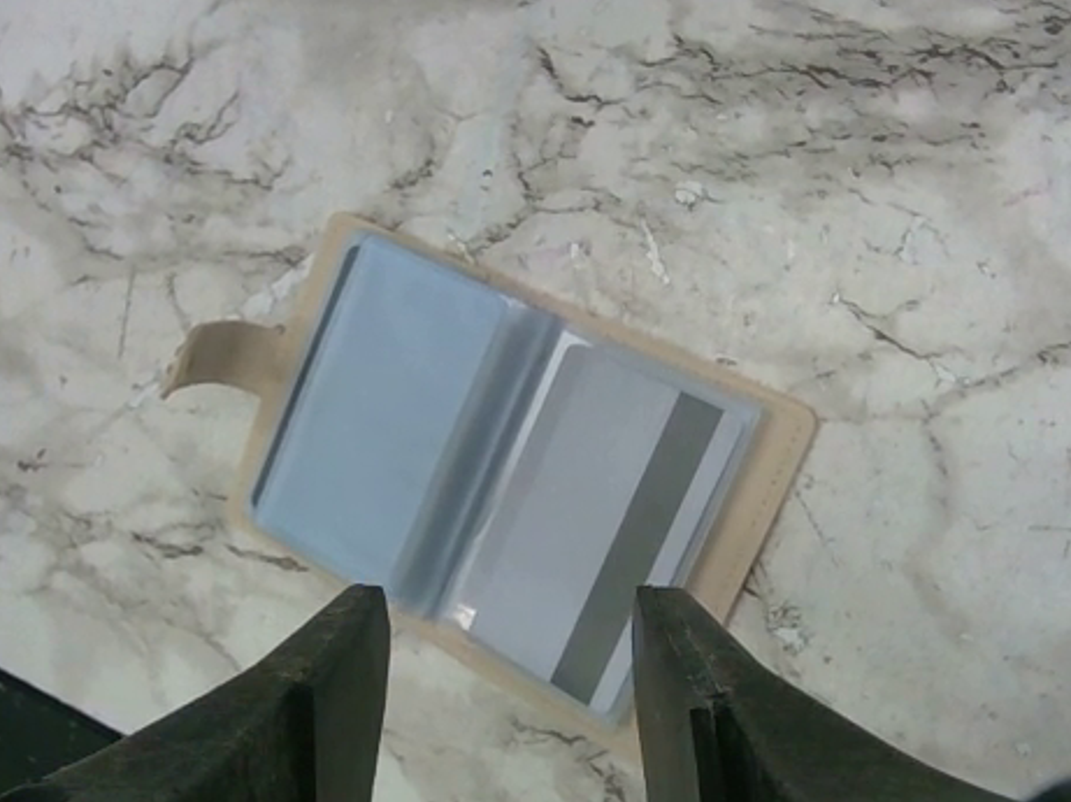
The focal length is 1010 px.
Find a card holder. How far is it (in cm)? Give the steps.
Pixel: (505, 463)
Endpoints: (206, 324), (736, 589)
Size in pixels = sqrt((736 - 206)^2 + (589 - 324)^2) = 593 px
Real size: about 17.0 cm
Depth = focal length * real size / size in pixels = 1010 * 17.0 / 593 = 29.0 cm
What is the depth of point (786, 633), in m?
0.257
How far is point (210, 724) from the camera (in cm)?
9.2
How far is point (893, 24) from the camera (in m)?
0.249
